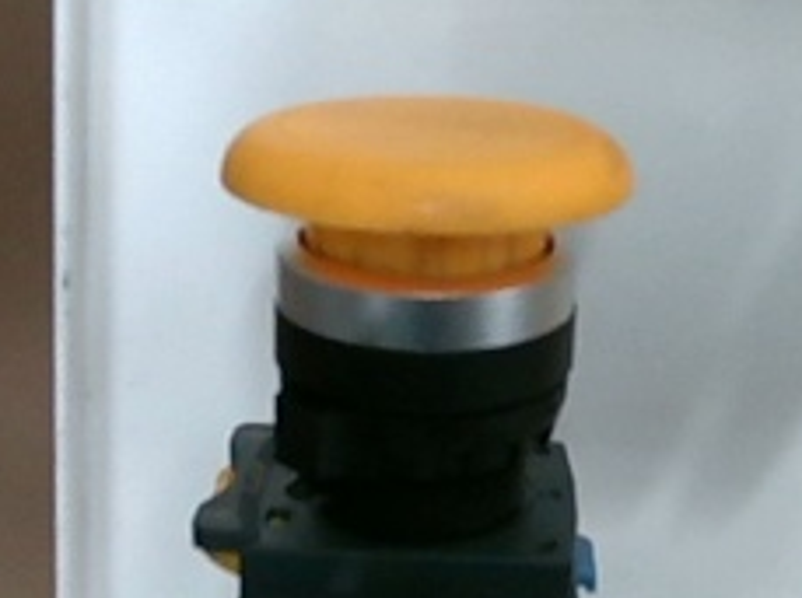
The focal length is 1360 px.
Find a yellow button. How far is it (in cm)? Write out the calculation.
Location: (408, 187)
Opposite edges: (229, 188), (628, 188)
Span in pixels = 628 - 229 = 399 px
Physical span ≈ 3.9 cm
Depth = focal length × physical span / span in pixels = 1360 × 3.9 / 399 = 13.3 cm
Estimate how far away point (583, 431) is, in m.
0.187
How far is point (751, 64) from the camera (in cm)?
16.8
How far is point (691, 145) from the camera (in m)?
0.172
